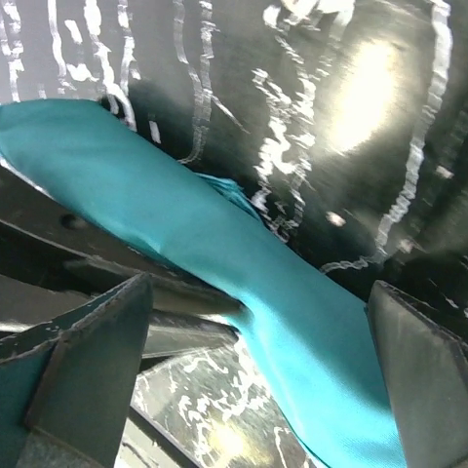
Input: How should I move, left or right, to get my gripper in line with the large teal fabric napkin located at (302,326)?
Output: Right.
